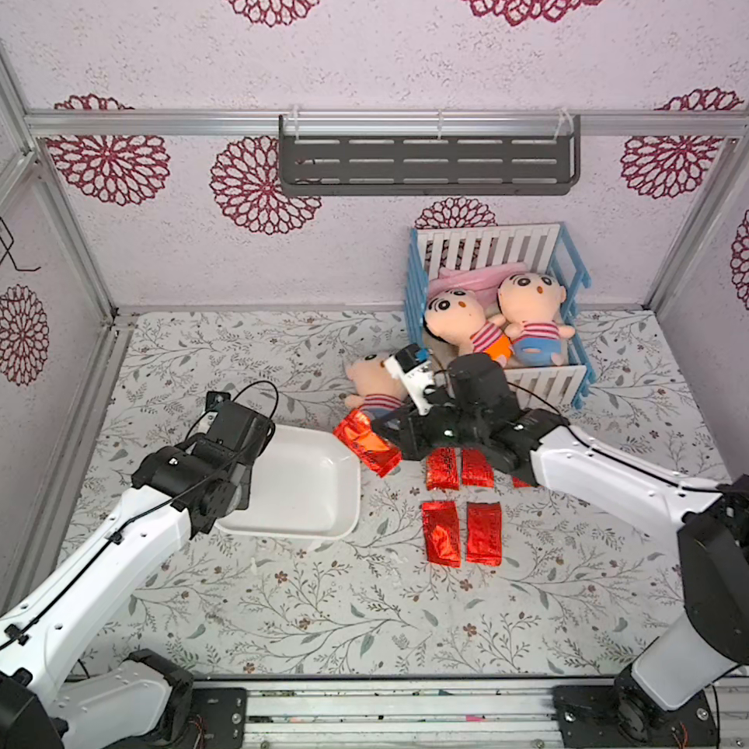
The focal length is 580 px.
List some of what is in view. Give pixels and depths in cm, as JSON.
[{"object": "pink pillow in crib", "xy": [482, 281], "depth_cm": 113.6}, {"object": "plush doll blue pants crib", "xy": [534, 301], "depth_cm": 102.7}]
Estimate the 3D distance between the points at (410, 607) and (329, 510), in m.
0.194
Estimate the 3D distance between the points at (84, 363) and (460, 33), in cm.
94.4
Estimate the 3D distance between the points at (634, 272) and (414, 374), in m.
0.714
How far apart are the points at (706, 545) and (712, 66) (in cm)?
81.8
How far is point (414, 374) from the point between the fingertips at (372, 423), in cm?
12.0
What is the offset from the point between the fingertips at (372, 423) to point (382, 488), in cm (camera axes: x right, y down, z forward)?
2.1, 12.2, 12.5
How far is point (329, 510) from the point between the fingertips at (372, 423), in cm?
18.8
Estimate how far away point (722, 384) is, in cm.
108.9
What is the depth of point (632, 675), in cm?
65.7
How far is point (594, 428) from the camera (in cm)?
105.4
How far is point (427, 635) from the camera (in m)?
0.824
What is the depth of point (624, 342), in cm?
118.8
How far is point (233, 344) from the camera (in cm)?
118.2
